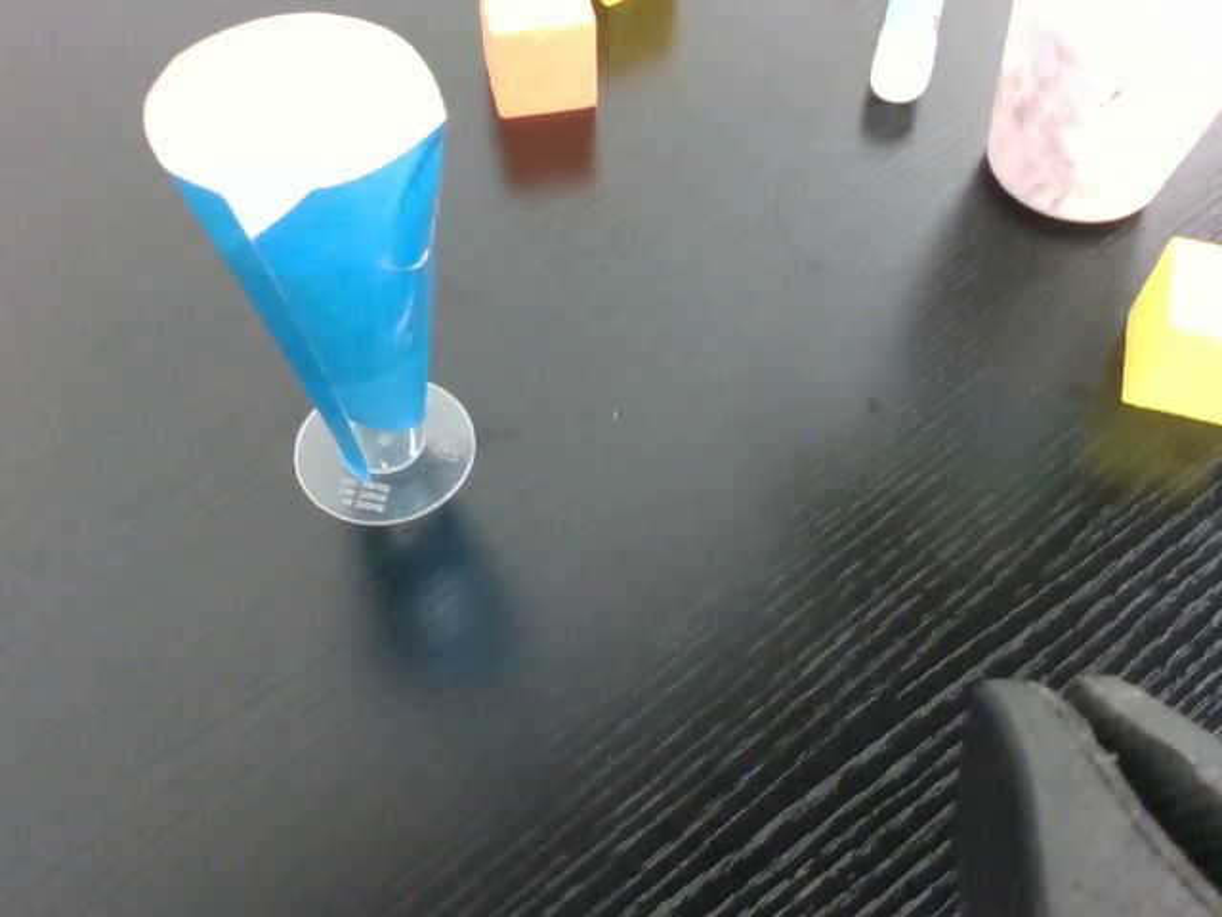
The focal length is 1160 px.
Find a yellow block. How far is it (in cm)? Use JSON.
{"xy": [1173, 335], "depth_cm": 32.1}
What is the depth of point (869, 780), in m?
0.28
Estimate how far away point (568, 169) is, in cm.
40.6
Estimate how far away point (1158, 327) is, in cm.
33.1
